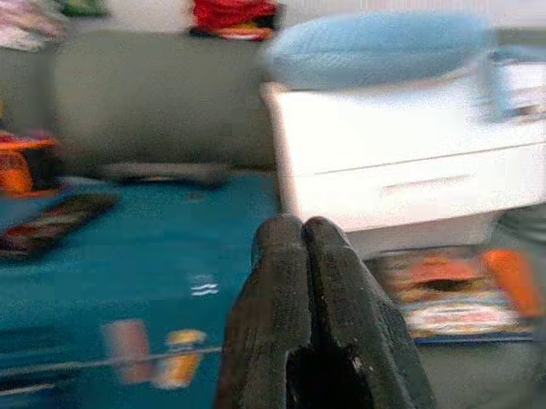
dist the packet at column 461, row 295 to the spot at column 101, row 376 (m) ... 0.444
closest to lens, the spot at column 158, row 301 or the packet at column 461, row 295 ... spot at column 158, row 301
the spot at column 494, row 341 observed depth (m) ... 0.401
